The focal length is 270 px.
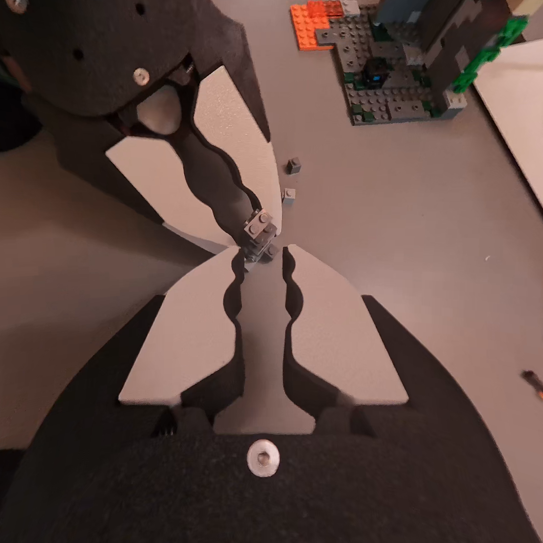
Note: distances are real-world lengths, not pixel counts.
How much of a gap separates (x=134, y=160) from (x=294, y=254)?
0.09 meters

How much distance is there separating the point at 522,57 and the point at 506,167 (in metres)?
0.13

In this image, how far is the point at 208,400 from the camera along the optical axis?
6.9 cm

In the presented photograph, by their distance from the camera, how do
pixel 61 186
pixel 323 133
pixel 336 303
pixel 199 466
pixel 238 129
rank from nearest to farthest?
pixel 199 466 → pixel 336 303 → pixel 238 129 → pixel 61 186 → pixel 323 133

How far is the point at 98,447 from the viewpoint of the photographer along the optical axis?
0.05 meters

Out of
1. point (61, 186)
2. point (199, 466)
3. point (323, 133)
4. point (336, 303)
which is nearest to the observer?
point (199, 466)

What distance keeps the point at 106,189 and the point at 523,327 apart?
0.30 metres

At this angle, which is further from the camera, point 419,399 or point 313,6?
point 313,6

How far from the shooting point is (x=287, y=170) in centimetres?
21.7

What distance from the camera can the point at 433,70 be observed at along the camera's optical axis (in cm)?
24.4

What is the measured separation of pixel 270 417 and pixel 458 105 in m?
0.29

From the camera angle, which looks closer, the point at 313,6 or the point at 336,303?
the point at 336,303

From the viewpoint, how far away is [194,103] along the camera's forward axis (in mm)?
126

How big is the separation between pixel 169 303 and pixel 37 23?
11.4cm

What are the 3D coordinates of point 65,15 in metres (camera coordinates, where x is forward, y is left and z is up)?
(0.097, 0.077, 0.095)

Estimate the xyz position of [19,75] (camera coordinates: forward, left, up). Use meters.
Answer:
(0.115, 0.111, 0.086)

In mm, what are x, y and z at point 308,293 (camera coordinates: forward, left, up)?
(95, -12, -8)

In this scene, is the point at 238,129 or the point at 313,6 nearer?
the point at 238,129

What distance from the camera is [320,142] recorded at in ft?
0.74

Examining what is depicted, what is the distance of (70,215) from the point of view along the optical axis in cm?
18.6

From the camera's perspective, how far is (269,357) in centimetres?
18.6

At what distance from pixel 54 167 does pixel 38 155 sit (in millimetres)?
15

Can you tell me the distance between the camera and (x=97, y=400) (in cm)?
6.2
